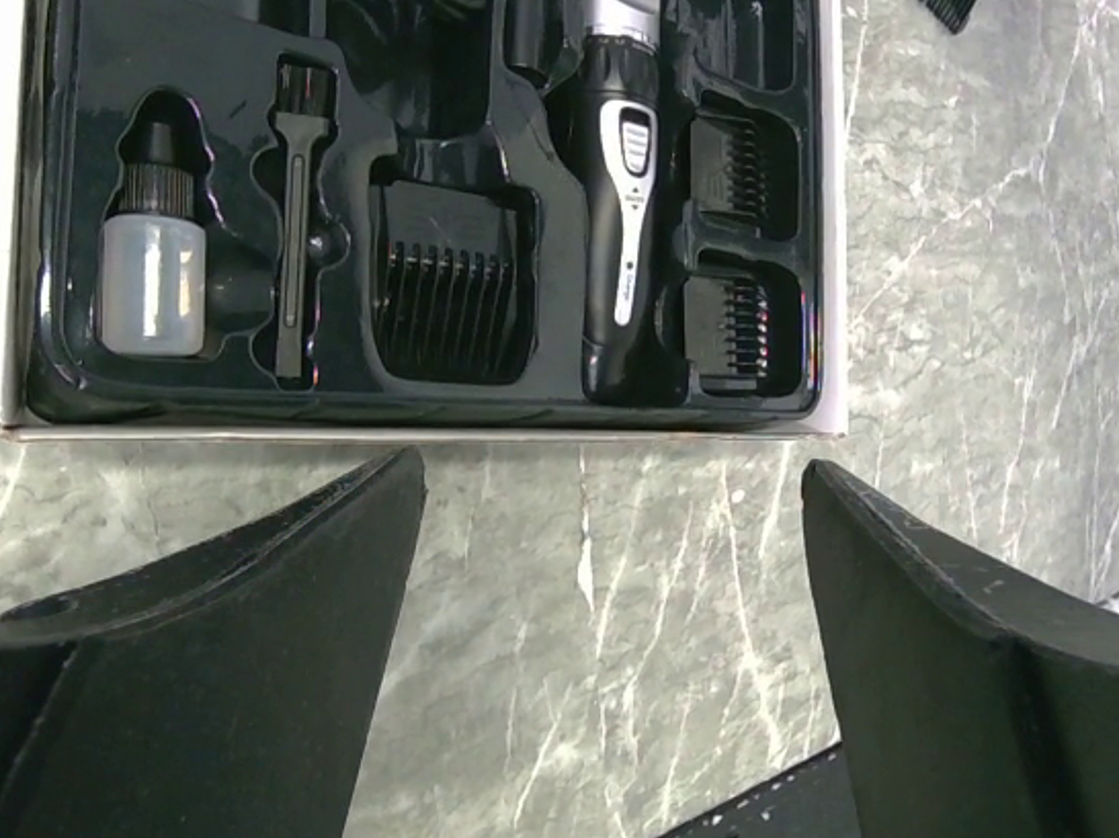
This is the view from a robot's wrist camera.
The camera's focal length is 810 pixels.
1. Length of the small bottle seen at (156, 244), in centimeters? Answer in JSON.
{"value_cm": 5.4}
